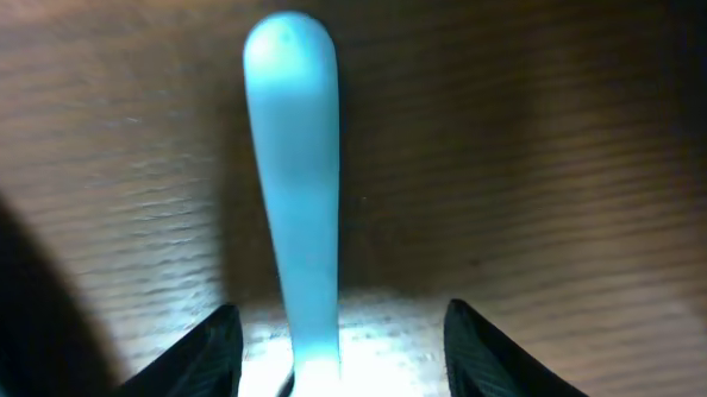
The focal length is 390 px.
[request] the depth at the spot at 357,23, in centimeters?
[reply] 9.5 cm
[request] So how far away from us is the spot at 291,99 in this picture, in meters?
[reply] 0.090 m
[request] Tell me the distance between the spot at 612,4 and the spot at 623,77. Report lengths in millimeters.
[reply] 19 mm
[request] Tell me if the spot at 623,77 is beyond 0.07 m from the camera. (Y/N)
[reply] Y
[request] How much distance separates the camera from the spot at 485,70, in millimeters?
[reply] 99 mm
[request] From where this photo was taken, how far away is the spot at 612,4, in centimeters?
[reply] 10.0 cm
